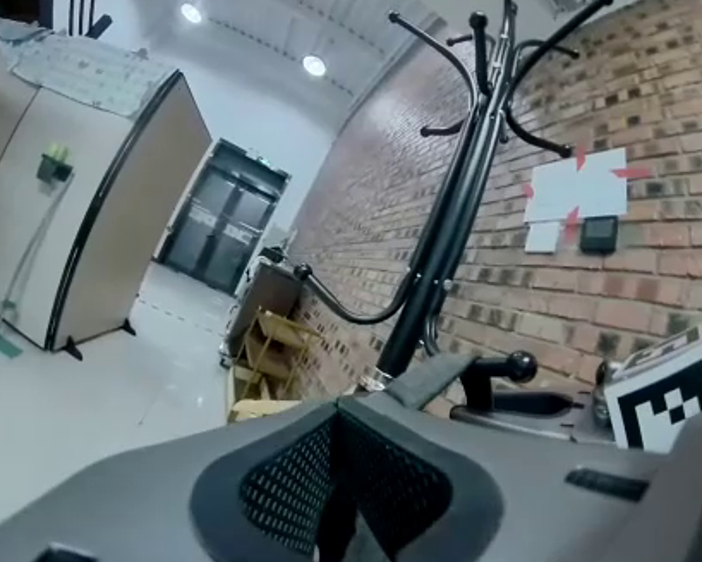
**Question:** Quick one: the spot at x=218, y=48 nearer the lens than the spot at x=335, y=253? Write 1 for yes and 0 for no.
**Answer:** 0

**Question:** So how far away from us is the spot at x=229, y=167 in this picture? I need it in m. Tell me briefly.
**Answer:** 4.49m, roughly.

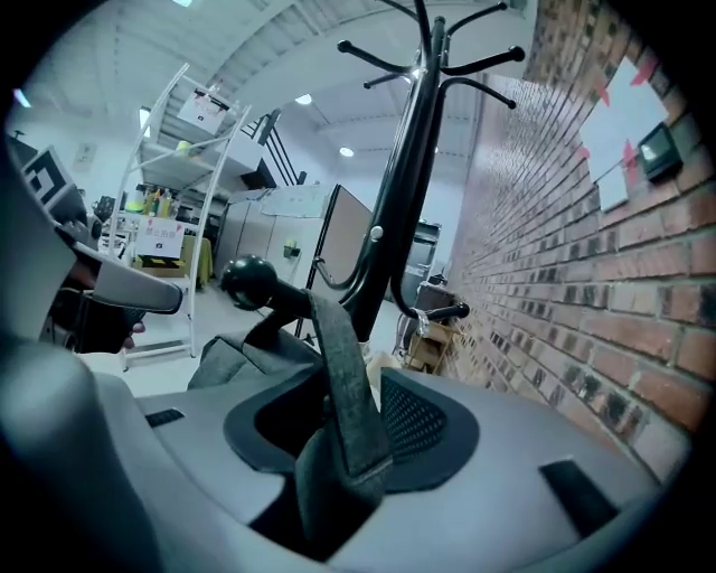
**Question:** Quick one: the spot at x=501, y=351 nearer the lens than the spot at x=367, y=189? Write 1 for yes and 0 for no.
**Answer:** 1

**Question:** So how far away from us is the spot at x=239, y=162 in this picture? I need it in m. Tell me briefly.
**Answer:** 2.40m, roughly.

